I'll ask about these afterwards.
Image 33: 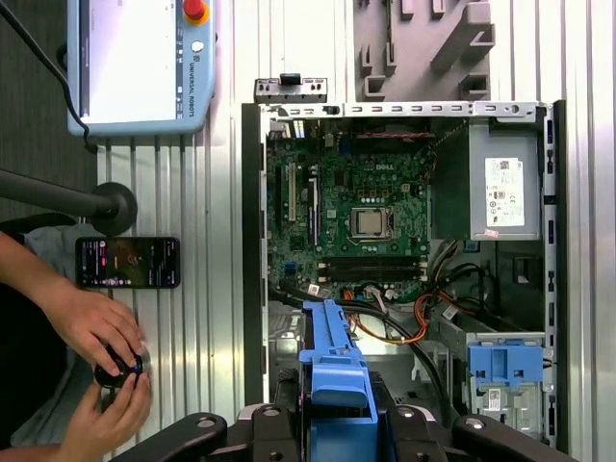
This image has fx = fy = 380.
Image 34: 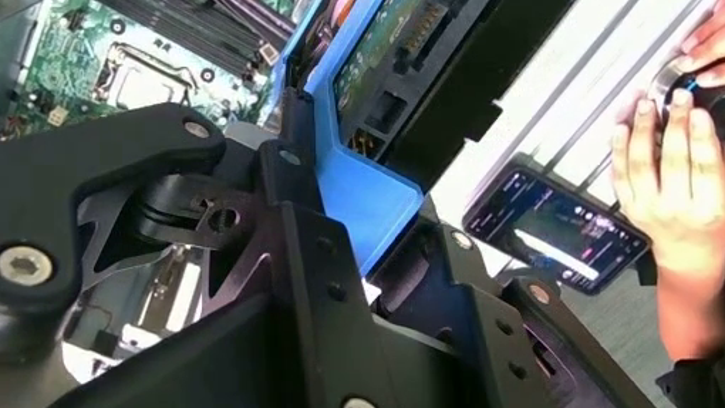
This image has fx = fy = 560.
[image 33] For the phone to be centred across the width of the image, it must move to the right.
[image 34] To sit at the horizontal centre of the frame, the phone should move left.
